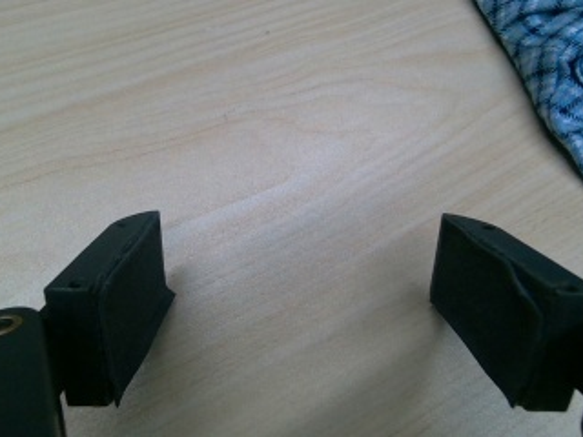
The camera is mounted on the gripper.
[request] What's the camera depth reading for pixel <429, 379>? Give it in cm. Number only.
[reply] 9.6
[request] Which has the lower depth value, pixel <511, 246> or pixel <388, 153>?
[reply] pixel <511, 246>
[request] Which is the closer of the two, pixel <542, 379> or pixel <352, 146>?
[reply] pixel <542, 379>
